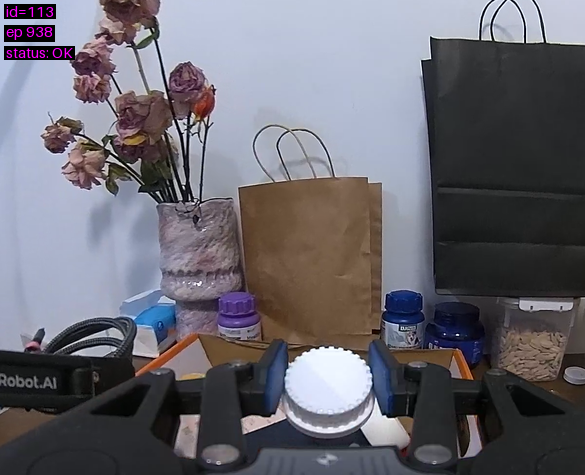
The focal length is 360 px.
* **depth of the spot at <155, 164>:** 49 cm
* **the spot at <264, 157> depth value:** 60 cm
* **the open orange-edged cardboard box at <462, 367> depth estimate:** 33 cm
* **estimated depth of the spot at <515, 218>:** 37 cm
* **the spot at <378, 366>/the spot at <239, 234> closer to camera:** the spot at <378, 366>
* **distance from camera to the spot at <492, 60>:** 37 cm
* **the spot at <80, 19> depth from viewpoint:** 74 cm
